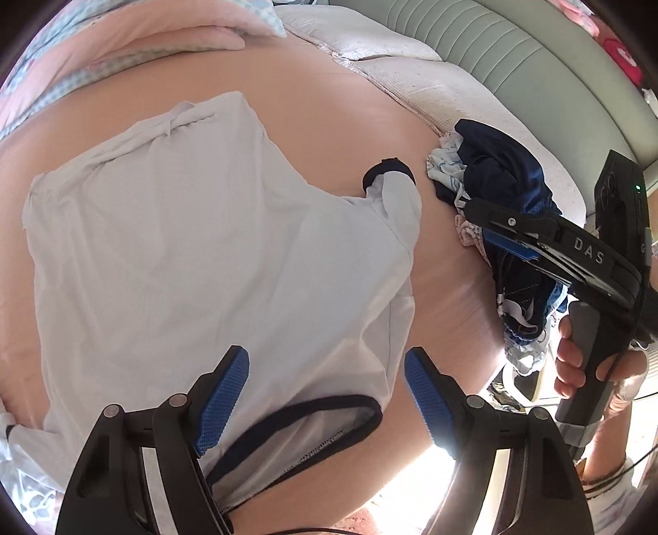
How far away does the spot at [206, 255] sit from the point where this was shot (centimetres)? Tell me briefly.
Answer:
Roughly 20.7 centimeters from the viewpoint.
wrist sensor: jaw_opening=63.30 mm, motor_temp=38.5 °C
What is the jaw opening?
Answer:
63.30 mm
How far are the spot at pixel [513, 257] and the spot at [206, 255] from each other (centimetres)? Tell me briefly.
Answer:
Looks like 32.7 centimeters.
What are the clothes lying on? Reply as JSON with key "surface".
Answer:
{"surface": "bed"}
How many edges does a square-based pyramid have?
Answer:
Eight
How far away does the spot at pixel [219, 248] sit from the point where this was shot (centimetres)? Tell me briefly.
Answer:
About 21.1 centimeters from the camera.
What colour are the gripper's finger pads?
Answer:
Blue
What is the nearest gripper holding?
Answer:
Nothing, its jaws are open
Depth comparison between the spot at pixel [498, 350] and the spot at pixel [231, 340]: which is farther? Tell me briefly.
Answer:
It's the spot at pixel [498, 350].
